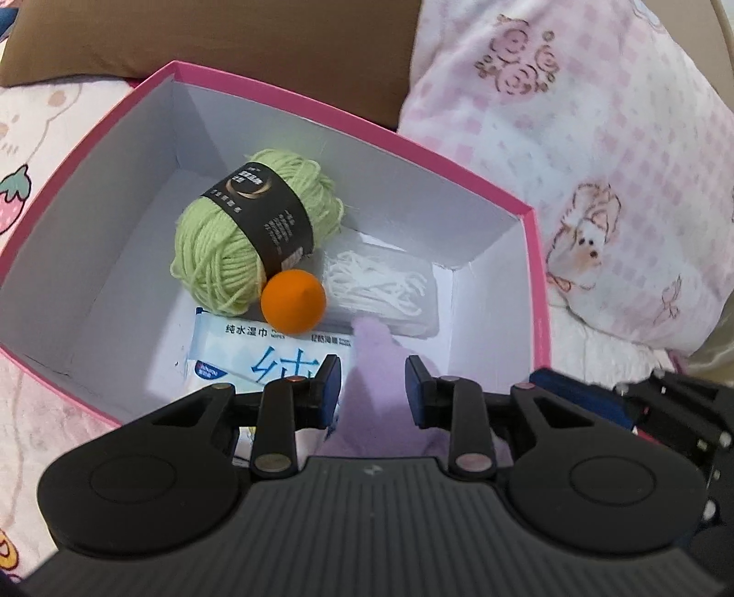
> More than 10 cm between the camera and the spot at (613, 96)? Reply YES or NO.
YES
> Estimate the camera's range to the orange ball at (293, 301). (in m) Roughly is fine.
0.19 m
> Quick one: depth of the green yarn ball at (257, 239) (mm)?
186 mm
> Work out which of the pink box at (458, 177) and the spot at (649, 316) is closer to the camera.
The pink box at (458, 177)
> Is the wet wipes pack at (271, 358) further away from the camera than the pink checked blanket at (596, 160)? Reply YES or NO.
NO
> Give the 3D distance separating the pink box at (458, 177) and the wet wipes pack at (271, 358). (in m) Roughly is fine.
0.17 m
